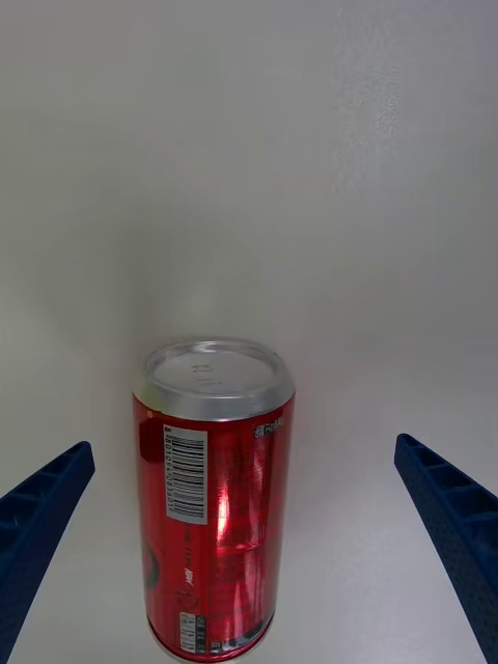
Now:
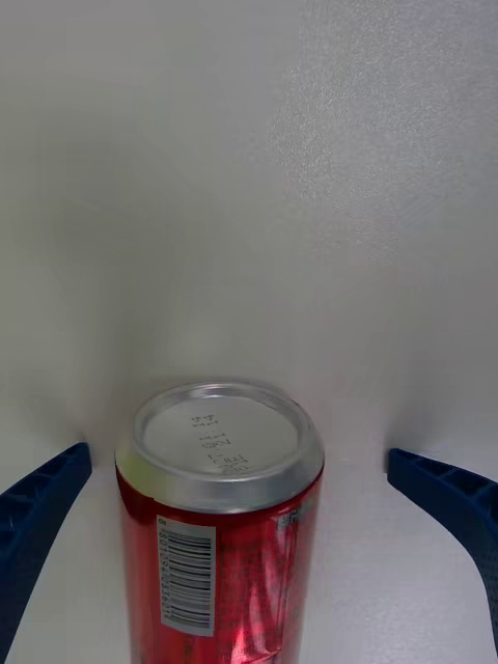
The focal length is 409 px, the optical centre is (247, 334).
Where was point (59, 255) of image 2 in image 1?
[91, 239]
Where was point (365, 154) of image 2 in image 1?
[331, 157]
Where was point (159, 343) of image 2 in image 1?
[169, 310]
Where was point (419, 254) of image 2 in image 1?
[376, 236]
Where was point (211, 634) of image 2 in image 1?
[205, 522]
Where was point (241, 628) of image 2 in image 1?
[229, 519]
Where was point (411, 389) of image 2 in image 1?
[373, 347]
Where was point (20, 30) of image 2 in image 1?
[66, 66]
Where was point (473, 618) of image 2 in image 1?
[433, 548]
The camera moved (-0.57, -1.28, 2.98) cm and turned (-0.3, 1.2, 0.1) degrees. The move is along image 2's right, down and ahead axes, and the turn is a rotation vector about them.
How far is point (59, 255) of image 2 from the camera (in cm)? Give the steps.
In image 1: (91, 239)
Lens distortion: small
Without the rotation = (91, 239) rotated by (0.3, -1.2, -0.1) degrees = (81, 236)
Shift in x = 81 − 59 = 22 px
Pixels from centre = 81 − 247 = -166 px
Depth = (focal length × move right − pixels from centre × move ahead) / shift = (409 × (-0.57) − (-166) × 2.98) / 22 = (-233.13 − (-494.68)) / 22 = 261.55 / 22 = 11.9 cm
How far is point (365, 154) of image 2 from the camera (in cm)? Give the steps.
In image 1: (331, 157)
Lens distortion: small
Without the rotation = (331, 157) rotated by (0.3, -1.2, -0.1) degrees = (322, 155)
Shift in x = 322 − 365 = -43 px
Pixels from centre = 322 − 247 = 75 px
Depth = (focal length × move right − pixels from centre × move ahead) / shift = (409 × (-0.57) − 75 × 2.98) / (-43) = (-233.13 − 223.5) / (-43) = -456.63 / (-43) = 10.6 cm
